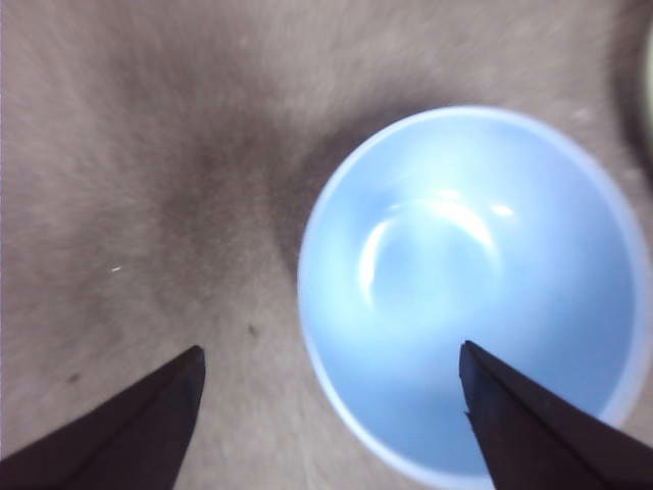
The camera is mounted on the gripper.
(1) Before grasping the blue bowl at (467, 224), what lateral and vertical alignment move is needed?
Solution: right: 6.2 centimetres, up: 0.4 centimetres
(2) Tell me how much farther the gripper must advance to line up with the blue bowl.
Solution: 10.4 centimetres
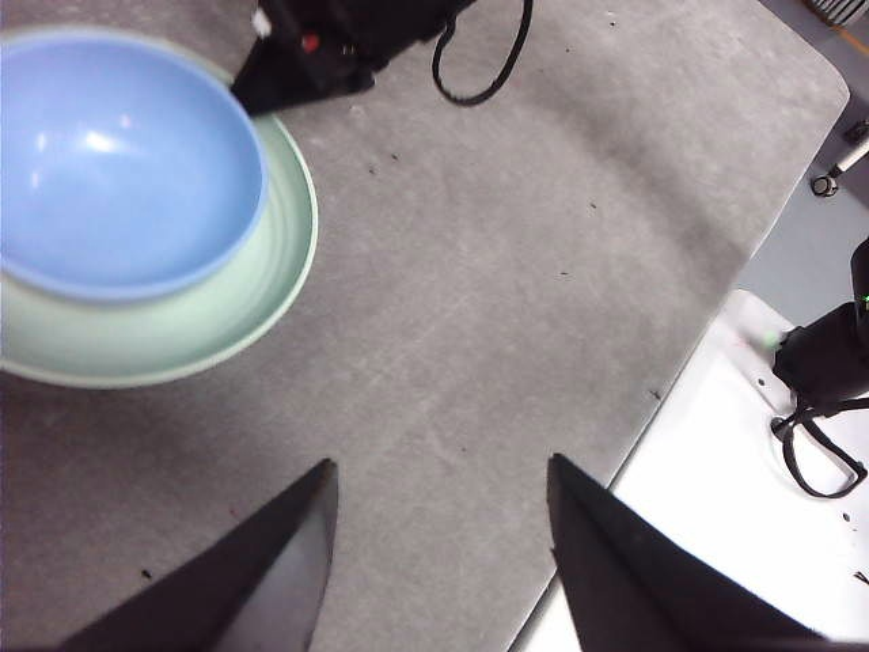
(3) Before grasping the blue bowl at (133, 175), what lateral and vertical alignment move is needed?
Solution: left: 16.4 centimetres, up: 3.1 centimetres
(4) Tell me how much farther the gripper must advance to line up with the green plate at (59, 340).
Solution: 15.7 centimetres
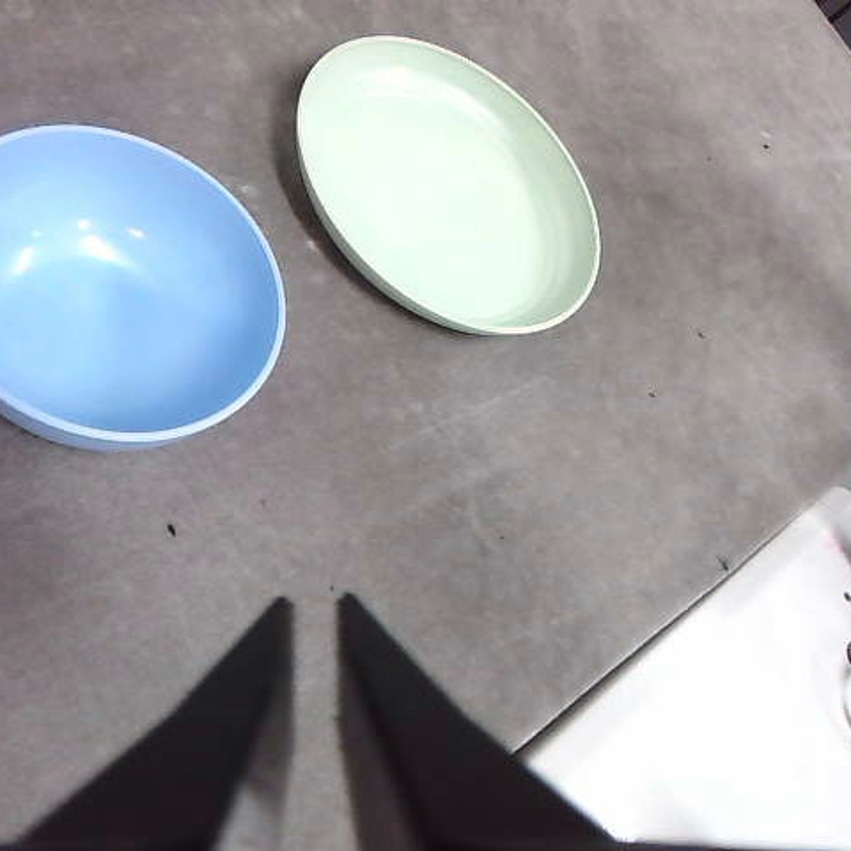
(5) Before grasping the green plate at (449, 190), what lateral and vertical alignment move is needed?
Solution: right: 7.7 centimetres, up: 3.5 centimetres
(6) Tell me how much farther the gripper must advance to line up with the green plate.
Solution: 39.5 centimetres
